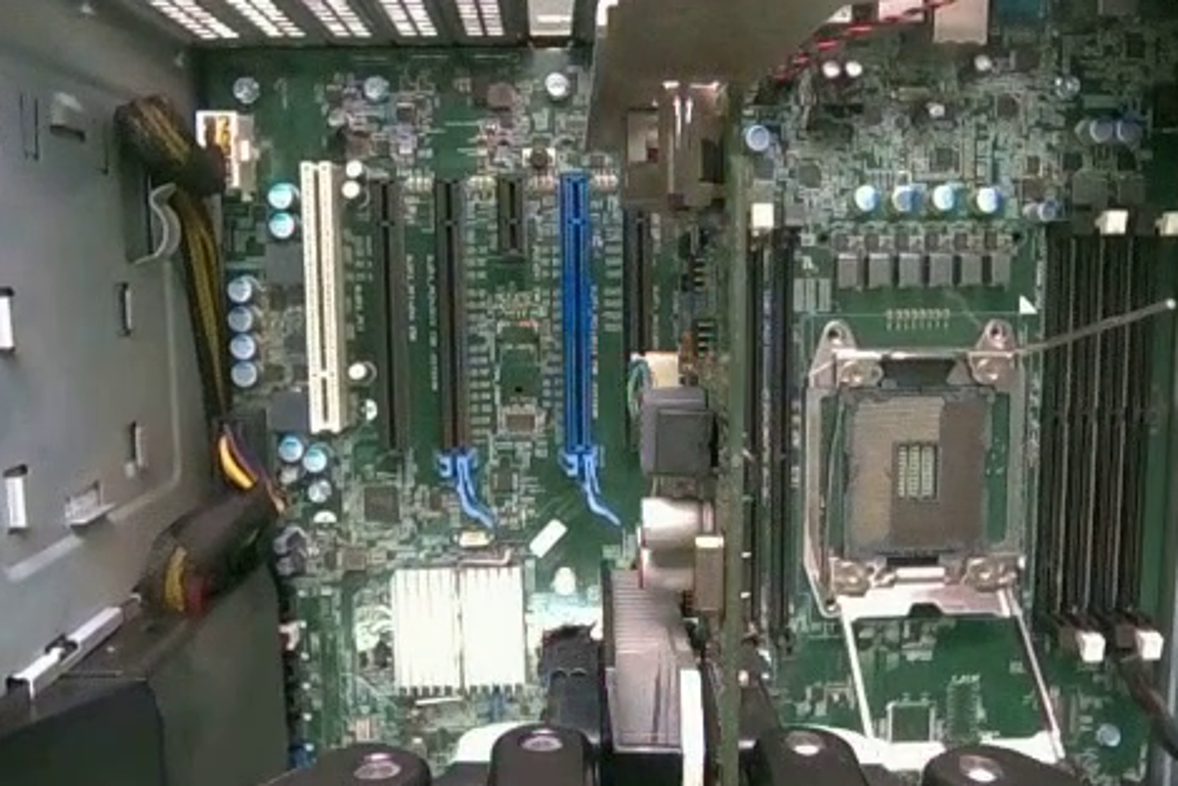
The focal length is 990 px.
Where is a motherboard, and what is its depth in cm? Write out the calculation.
Pixel: (538, 372)
Edges: (232, 350), (1168, 382)
Apparent span = √((1168 - 232)² + (382 - 350)²) = 937 px
True span ≈ 31.7 cm
Distance from the camera = focal length × true span / apparent span = 990 × 31.7 / 937 = 33.5 cm
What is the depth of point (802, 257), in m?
0.329
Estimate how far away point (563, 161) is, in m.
0.324
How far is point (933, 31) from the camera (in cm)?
29.6
